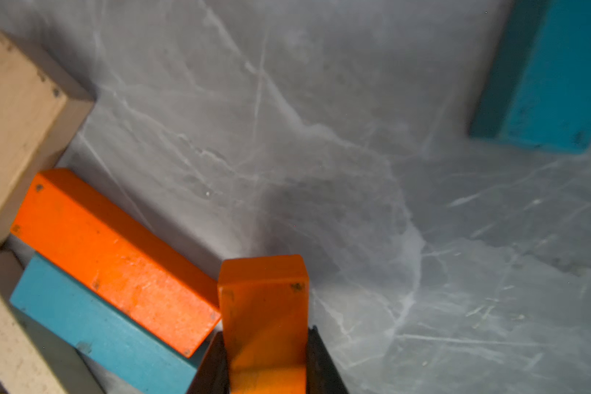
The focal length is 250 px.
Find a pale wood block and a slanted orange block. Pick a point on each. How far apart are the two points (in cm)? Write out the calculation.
Pale wood block: at (44, 375), depth ~ 12.1 cm
Slanted orange block: at (263, 286), depth ~ 7.8 cm
Difference across the image ~ 12.2 cm
Depth difference = 12.1 - 7.8 = 4.3 cm
Distance = sqrt(difference across the image**2 + depth difference**2) = sqrt(12.2**2 + 4.3**2) = 12.9 cm
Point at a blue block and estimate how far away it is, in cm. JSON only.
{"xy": [558, 68], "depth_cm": 7.5}
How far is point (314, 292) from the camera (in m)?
0.12
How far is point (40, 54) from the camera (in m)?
0.09
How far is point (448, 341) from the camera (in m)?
0.12
